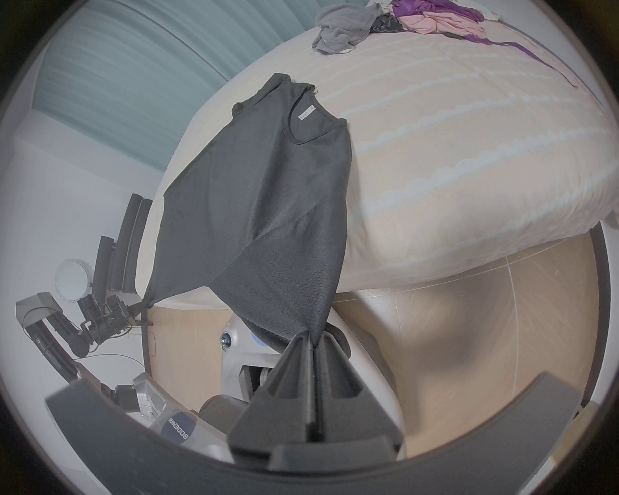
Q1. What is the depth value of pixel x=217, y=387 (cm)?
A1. That's 73.5 cm.

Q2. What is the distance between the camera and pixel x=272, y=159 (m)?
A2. It's about 0.218 m away.

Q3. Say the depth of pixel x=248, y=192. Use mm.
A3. Approximately 239 mm.

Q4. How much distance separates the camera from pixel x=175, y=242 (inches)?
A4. Approximately 14.0 in.

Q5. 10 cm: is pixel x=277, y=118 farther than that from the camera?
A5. yes

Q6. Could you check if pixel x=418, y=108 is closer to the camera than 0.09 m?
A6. no

